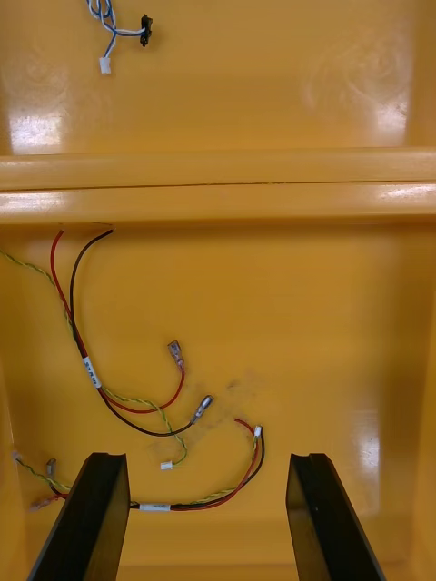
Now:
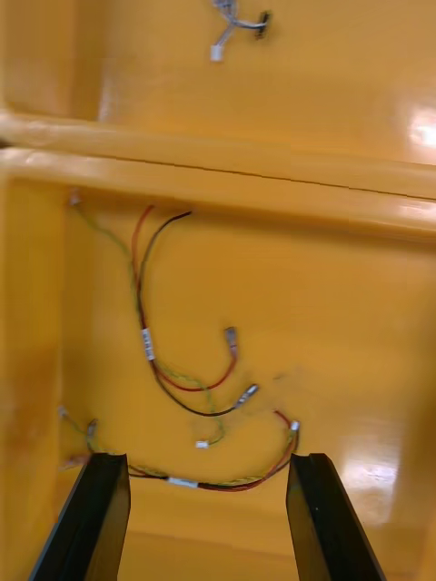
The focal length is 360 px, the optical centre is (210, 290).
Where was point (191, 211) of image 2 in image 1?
[112, 230]
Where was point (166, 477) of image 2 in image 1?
[138, 505]
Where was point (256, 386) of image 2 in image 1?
[210, 397]
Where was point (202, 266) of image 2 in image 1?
[131, 284]
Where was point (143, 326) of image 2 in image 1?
[82, 355]
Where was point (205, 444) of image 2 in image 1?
[170, 464]
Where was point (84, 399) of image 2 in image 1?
[37, 440]
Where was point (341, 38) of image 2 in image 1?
[229, 32]
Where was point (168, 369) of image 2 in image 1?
[117, 394]
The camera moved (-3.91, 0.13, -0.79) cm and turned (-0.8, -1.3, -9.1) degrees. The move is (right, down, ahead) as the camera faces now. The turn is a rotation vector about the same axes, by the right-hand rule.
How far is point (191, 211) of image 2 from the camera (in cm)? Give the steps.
Match in image 1: (112, 230)
Lens distortion: small
Without the rotation = (112, 230) rotated by (0.8, 1.3, 9.1) degrees = (131, 211)
Parallax in x = 131 - 191 = -60 px
Pixels from centre = 131 - 210 = -79 px
Depth = (focal length × move right - pixels from centre × move ahead) / parallax = (360 × (-3.91) - (-79) × (-0.79)) / (-60) = (-1407.6 - 62.41) / (-60) = -1470.01 / (-60) = 24.5 cm
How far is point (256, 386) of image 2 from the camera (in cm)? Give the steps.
Match in image 1: (210, 397)
Lens distortion: small
Without the rotation = (210, 397) rotated by (0.8, 1.3, 9.1) degrees = (202, 391)
Parallax in x = 202 - 256 = -54 px
Pixels from centre = 202 - 210 = -8 px
Depth = (focal length × move right - pixels from centre × move ahead) / parallax = (360 × (-3.91) - (-8) × (-0.79)) / (-54) = (-1407.6 - 6.32) / (-54) = -1413.92 / (-54) = 26.2 cm
